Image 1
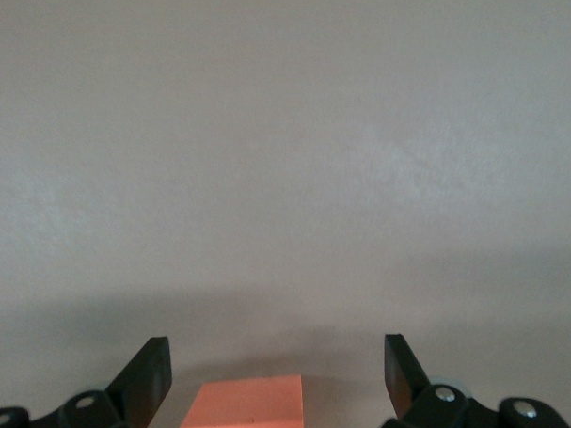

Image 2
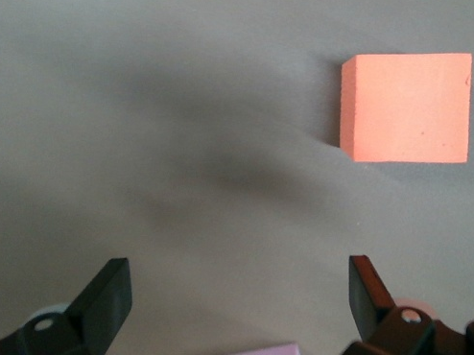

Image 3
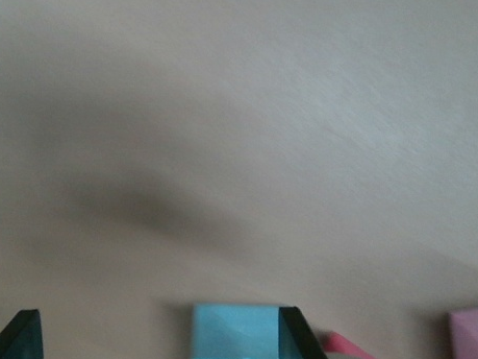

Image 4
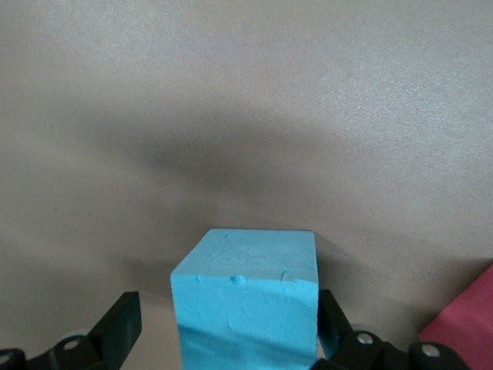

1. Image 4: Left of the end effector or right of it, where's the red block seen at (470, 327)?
Right
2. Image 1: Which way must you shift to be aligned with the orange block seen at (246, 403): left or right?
Left
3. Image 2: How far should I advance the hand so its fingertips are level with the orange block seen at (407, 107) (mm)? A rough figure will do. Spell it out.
Forty-six millimetres
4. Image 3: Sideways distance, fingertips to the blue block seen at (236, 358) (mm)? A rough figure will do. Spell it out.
Right: thirty-six millimetres
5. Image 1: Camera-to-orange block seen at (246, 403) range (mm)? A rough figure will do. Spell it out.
One hundred ninety-five millimetres
